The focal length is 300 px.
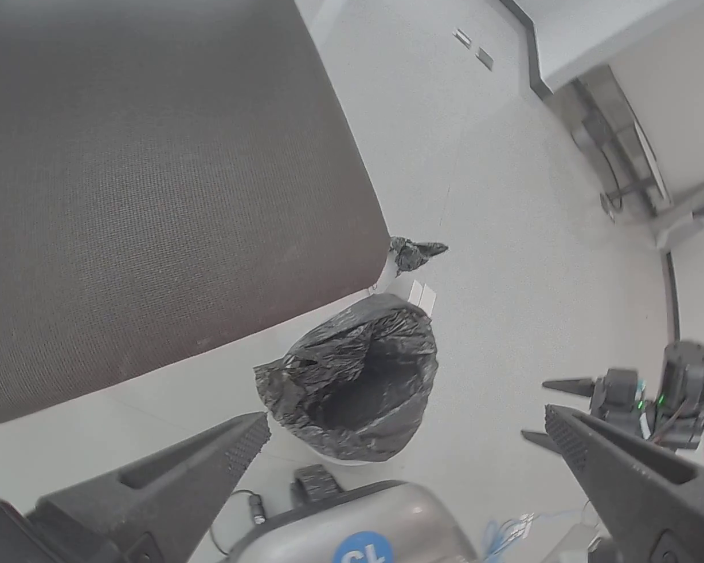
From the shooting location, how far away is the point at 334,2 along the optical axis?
861 millimetres

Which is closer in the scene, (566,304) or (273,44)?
(273,44)

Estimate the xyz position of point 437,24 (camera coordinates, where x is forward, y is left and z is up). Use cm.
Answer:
(113.3, -38.6, 128.4)

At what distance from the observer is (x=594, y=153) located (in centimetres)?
181.5

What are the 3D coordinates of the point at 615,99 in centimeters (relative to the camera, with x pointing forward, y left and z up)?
(175.5, -234.3, 166.2)

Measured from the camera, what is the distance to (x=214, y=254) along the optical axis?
173 mm

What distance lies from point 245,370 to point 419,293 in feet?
1.541

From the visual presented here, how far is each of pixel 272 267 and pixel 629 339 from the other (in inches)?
93.21

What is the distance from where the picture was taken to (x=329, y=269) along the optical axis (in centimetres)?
20.7

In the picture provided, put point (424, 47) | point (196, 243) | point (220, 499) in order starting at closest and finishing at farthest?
point (220, 499) → point (196, 243) → point (424, 47)

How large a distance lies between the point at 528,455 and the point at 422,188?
101.4cm

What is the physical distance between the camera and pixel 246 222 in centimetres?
18.5

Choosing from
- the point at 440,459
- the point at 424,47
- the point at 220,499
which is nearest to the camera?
the point at 220,499

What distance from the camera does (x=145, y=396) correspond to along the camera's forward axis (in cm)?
48.5

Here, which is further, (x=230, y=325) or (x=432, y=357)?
(x=432, y=357)

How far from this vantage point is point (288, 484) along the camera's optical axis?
21.67 inches

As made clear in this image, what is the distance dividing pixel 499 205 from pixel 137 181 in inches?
44.45

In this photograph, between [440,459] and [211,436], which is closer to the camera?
[211,436]

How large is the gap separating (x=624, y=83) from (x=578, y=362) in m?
2.741

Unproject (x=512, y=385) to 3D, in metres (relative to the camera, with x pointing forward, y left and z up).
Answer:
(0.892, -0.536, -0.362)

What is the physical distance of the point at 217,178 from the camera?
0.181 m

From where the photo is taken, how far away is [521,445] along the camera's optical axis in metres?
0.869

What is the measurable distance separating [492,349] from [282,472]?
698 millimetres
